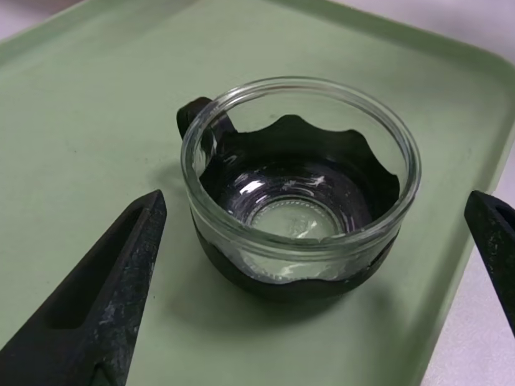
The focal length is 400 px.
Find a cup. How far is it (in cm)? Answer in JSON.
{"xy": [299, 159], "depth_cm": 16.8}
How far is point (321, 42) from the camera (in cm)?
26.3
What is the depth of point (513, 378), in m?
0.142
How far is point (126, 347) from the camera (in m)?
0.086
